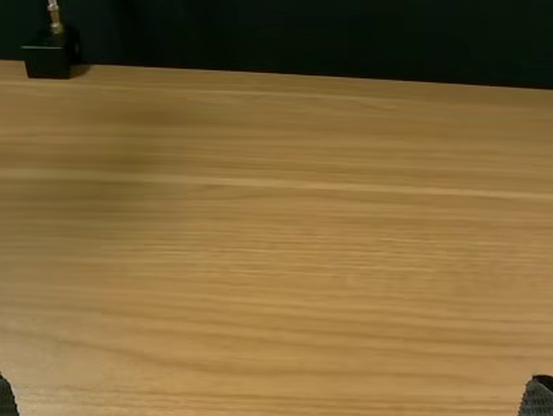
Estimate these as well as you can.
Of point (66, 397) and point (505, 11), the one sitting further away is point (505, 11).
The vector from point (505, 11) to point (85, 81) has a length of 508 millimeters.
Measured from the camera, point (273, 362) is 277 millimeters away.
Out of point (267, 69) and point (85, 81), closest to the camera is point (85, 81).
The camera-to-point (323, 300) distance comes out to 318 millimeters.
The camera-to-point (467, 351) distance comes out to 293 millimeters.
